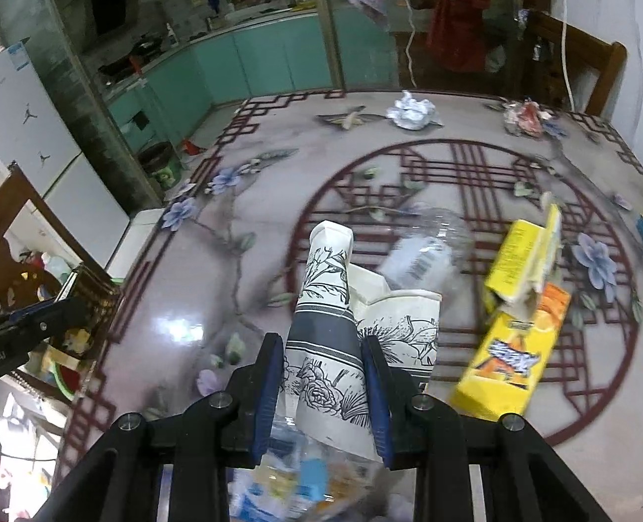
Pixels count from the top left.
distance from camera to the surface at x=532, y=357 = 186 mm
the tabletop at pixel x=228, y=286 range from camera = 326 mm
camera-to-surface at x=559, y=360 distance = 209 mm
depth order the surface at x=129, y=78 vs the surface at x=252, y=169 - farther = The surface at x=129, y=78
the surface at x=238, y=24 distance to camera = 1980 mm
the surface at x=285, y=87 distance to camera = 2369 mm
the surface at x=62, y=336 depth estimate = 140 mm
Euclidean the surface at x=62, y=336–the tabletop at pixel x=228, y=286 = 197 mm
